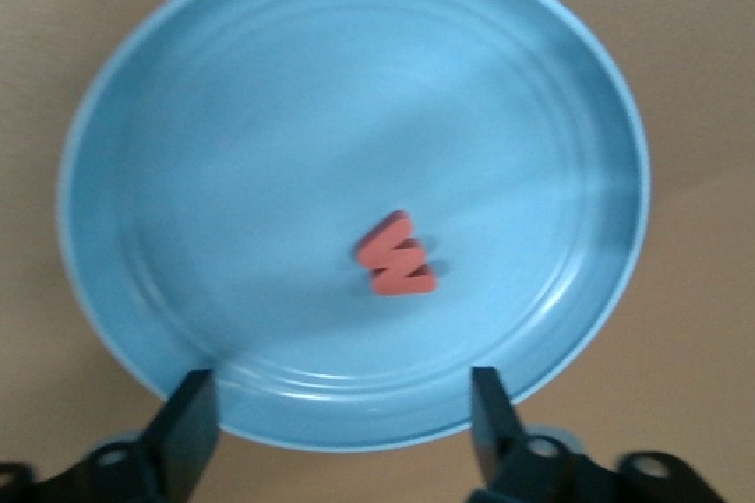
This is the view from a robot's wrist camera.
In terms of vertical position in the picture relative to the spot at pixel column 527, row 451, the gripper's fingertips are further up.
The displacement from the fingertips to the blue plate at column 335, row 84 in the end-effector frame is 0.4 cm to the left, 9.2 cm up and 2.6 cm forward.
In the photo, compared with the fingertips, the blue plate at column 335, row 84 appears higher.
